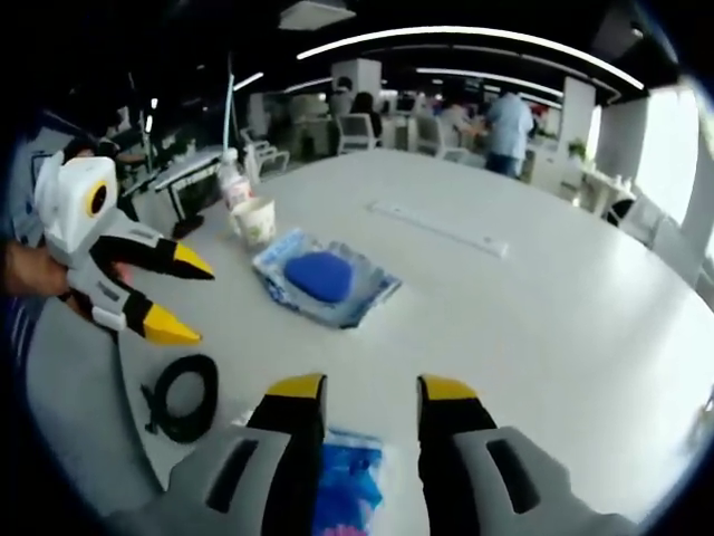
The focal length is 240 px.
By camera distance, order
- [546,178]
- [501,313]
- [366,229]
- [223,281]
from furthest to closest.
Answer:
[546,178], [366,229], [223,281], [501,313]

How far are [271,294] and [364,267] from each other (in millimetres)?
134

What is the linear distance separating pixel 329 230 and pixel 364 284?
0.561 ft

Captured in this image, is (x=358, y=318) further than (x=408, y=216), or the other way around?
(x=408, y=216)

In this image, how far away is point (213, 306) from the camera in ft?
0.942

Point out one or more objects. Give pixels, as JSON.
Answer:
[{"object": "blue wipes pack", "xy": [346, 480]}]

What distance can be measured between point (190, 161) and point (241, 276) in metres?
0.592

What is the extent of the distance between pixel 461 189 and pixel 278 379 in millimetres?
634

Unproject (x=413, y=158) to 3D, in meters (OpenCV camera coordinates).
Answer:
(0.189, -0.473, 0.893)

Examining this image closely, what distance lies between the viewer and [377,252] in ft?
1.231

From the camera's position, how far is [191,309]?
28.0 centimetres

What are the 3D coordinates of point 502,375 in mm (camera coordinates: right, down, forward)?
(144, 111, 205)

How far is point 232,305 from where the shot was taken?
11.41 inches

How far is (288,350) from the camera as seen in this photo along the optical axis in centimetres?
24.1

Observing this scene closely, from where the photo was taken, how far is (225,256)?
382mm

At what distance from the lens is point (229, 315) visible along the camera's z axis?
27.6 cm

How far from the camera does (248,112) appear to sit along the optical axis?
3.324 m
